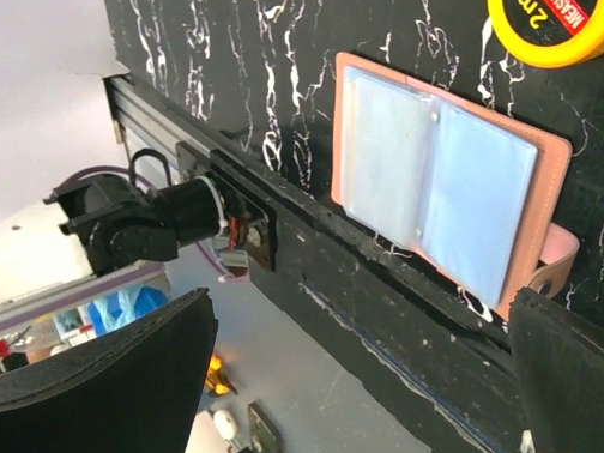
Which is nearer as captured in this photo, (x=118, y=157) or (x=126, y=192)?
(x=126, y=192)

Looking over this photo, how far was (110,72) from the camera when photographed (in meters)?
0.746

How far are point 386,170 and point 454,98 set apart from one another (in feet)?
0.214

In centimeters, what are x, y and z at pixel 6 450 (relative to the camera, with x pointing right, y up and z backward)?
(-3.6, -2.7, -6.7)

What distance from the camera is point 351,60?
1.012 ft

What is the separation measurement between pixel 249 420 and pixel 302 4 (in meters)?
0.581

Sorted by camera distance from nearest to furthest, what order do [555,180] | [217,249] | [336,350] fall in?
[555,180], [336,350], [217,249]

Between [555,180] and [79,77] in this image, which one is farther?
[79,77]

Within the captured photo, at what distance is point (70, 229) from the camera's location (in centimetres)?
45.6

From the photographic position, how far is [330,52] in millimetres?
329

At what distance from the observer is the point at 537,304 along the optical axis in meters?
0.121

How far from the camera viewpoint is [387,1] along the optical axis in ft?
0.900

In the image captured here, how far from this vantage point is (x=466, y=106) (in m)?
0.248

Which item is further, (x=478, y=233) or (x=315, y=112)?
(x=315, y=112)

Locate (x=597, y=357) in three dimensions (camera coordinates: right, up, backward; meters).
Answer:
(0.053, -0.023, -0.086)

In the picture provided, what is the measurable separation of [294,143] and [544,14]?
24.1cm

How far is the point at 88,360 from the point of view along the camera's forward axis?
9.5cm

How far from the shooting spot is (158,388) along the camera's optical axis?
11.2cm

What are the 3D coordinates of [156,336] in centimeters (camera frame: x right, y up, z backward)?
(-3.0, -2.3, -11.1)

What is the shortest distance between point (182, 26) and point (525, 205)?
0.385 meters

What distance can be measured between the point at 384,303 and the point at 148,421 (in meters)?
0.289

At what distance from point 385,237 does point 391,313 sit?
2.55 inches

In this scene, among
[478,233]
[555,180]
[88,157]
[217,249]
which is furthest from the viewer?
[88,157]
